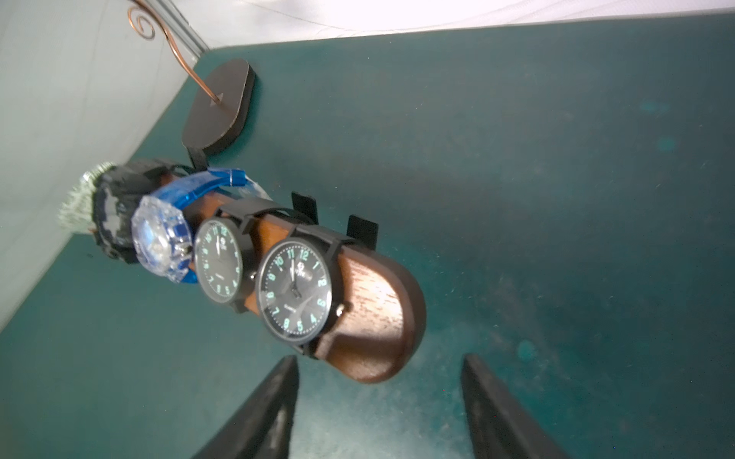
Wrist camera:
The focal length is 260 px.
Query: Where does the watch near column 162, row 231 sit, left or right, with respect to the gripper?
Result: left
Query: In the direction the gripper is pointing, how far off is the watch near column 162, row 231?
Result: ~5.7 centimeters
